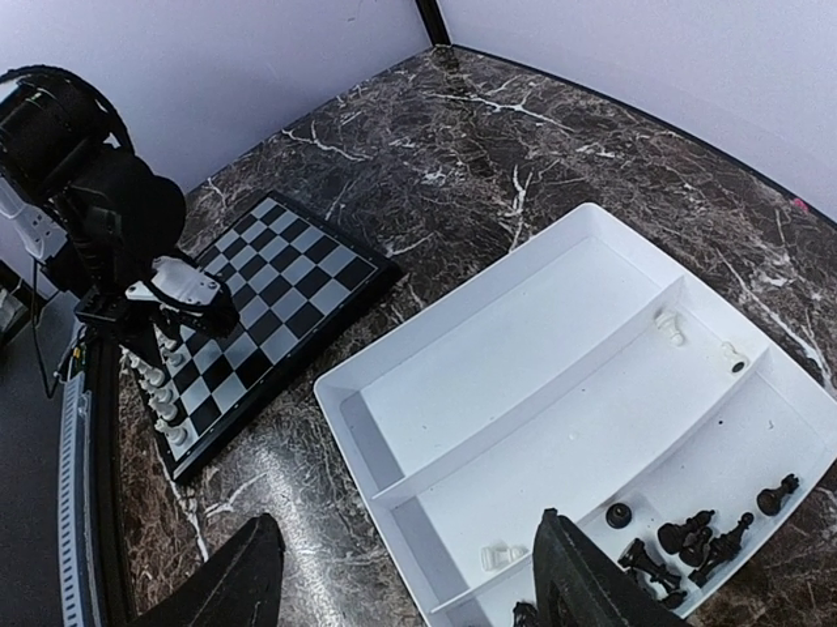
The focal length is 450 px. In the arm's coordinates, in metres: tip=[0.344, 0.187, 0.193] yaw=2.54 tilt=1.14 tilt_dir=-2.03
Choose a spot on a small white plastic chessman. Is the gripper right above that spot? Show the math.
Small white plastic chessman: at (498, 554)
Spot straight below the gripper: (504, 583)
Error right in the picture ≈ -0.002 m
Error up in the picture ≈ 0.019 m
Picture right, in the arm's axes = (cos(yaw), sin(yaw)) = (cos(2.54), sin(2.54)) = (-0.824, 0.566)
Picture up, in the arm's axes = (-sin(yaw), cos(yaw)) = (-0.566, -0.824)
Move = error right · picture right + error up · picture up = -0.002 · (-0.824, 0.566) + 0.019 · (-0.566, -0.824) = (-0.009, -0.017) m
Target = tip + move = (0.344, 0.187) + (-0.009, -0.017) = (0.335, 0.170) m
Distance to move = √((-0.009)² + (-0.017)²) = 0.019 m
Lined up (within 0.02 m)? 0.019 < 0.02, so yes
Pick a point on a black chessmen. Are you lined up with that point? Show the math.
Black chessmen: at (725, 547)
Spot straight below the gripper: (504, 583)
Error right in the picture ≈ 0.130 m
Error up in the picture ≈ -0.007 m, ignoring height (the point only appears above the landing spot because of the viewpoint)
Picture right, in the arm's axes = (cos(yaw), sin(yaw)) = (cos(2.54), sin(2.54)) = (-0.824, 0.566)
Picture up, in the arm's axes = (-sin(yaw), cos(yaw)) = (-0.566, -0.824)
Move = error right · picture right + error up · picture up = 0.130 · (-0.824, 0.566) + (-0.007) · (-0.566, -0.824) = (-0.103, 0.079) m
Target = tip + move = (0.344, 0.187) + (-0.103, 0.079) = (0.241, 0.266) m
Distance to move = √((-0.103)² + 0.079²) = 0.130 m
Lined up (within 0.02 m)? 0.130 ≥ 0.02, so no
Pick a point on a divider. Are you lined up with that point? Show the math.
Divider: at (468, 450)
Spot straight below the gripper: (504, 583)
Error right in the picture ≈ -0.015 m
Error up in the picture ≈ 0.088 m
Picture right, in the arm's axes = (cos(yaw), sin(yaw)) = (cos(2.54), sin(2.54)) = (-0.824, 0.566)
Picture up, in the arm's axes = (-sin(yaw), cos(yaw)) = (-0.566, -0.824)
Move = error right · picture right + error up · picture up = -0.015 · (-0.824, 0.566) + 0.088 · (-0.566, -0.824) = (-0.037, -0.081) m
Target = tip + move = (0.344, 0.187) + (-0.037, -0.081) = (0.307, 0.106) m
Distance to move = √((-0.037)² + (-0.081)²) = 0.089 m
Lined up (within 0.02 m)? 0.089 ≥ 0.02, so no
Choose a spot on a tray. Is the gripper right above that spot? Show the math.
Tray: at (539, 391)
Spot straight below the gripper: (504, 583)
Error right in the picture ≈ 0.036 m
Error up in the picture ≈ 0.117 m
Picture right, in the arm's axes = (cos(yaw), sin(yaw)) = (cos(2.54), sin(2.54)) = (-0.824, 0.566)
Picture up, in the arm's axes = (-sin(yaw), cos(yaw)) = (-0.566, -0.824)
Move = error right · picture right + error up · picture up = 0.036 · (-0.824, 0.566) + 0.117 · (-0.566, -0.824) = (-0.096, -0.076) m
Target = tip + move = (0.344, 0.187) + (-0.096, -0.076) = (0.248, 0.111) m
Distance to move = √((-0.096)² + (-0.076)²) = 0.122 m
Lined up (within 0.02 m)? 0.122 ≥ 0.02, so no
